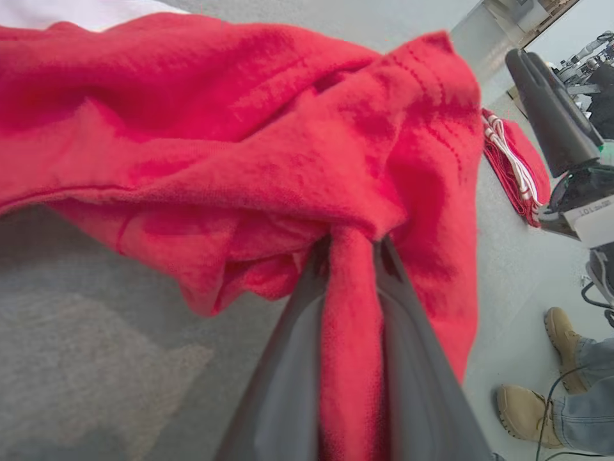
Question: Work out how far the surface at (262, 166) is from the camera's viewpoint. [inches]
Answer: 3.4

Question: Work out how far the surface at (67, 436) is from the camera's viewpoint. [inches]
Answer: 4.6

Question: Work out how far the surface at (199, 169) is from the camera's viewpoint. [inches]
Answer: 3.6

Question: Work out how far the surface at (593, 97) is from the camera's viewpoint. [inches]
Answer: 89.6

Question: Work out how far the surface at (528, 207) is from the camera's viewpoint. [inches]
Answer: 15.3

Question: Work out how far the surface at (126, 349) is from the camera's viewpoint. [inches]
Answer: 5.2

